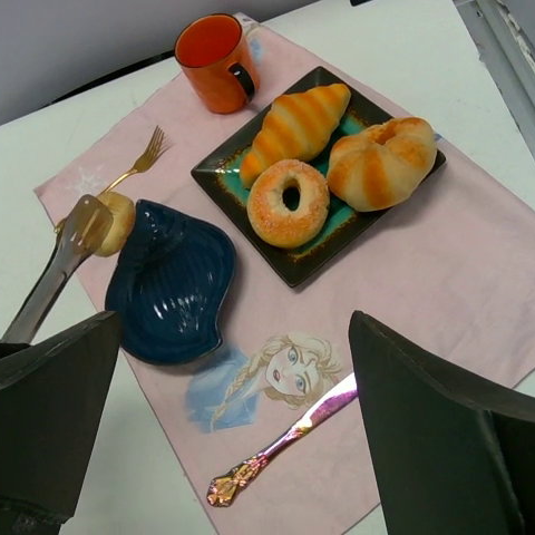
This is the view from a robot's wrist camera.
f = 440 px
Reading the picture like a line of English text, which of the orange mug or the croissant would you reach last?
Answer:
the croissant
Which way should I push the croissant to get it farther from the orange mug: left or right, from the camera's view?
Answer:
right
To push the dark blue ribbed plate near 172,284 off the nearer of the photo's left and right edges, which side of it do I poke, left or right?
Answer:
right
